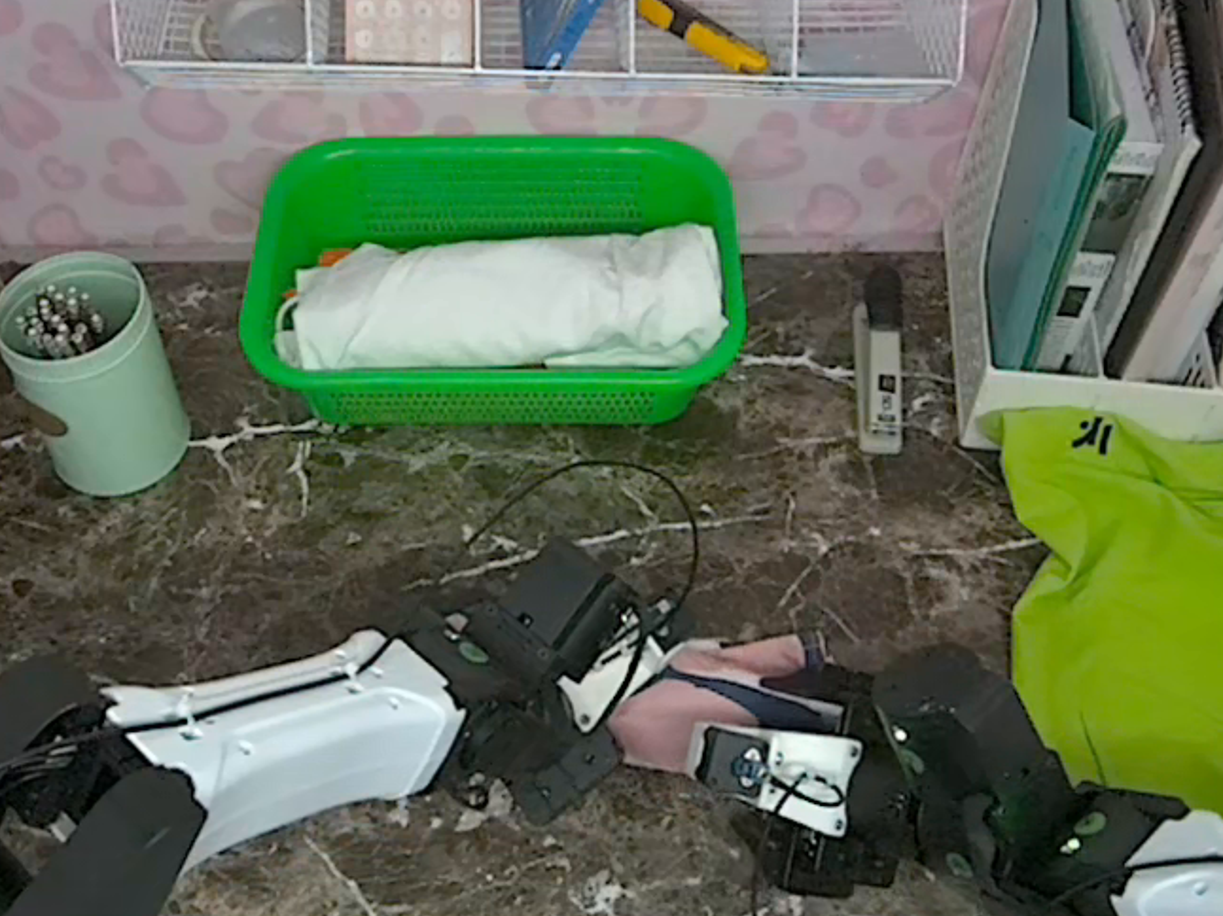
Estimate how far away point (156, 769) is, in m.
0.497
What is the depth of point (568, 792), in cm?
81.7
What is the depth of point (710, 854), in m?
0.897
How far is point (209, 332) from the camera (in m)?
1.187
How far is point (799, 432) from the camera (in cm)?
110.8
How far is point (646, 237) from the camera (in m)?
1.072
